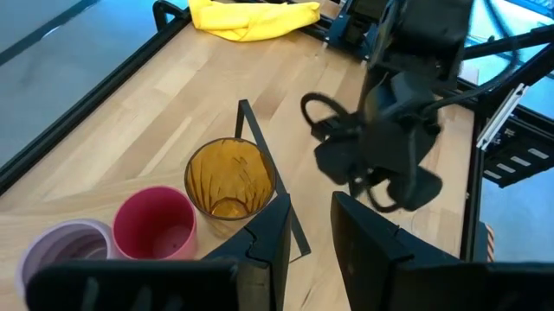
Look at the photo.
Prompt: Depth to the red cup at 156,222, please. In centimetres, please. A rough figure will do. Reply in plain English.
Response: Looks like 34 centimeters.

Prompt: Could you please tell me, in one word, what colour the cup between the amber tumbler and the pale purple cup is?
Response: Pink

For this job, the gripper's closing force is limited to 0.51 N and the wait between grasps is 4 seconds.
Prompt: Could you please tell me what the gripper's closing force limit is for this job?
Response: 0.51 N

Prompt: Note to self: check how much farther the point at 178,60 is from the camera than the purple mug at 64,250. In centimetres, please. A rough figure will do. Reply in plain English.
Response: Close to 29 centimeters.

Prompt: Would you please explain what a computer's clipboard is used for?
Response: It temporarily holds copied or cut data so that it can be pasted elsewhere.

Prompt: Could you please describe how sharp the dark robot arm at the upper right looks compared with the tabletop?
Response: The dark robot arm looks blurry, while the tabletop is fairly clear.

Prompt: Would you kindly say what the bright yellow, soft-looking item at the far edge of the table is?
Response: A yellow cloth

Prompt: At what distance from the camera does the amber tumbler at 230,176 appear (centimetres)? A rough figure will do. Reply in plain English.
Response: Its depth is about 36 centimeters.

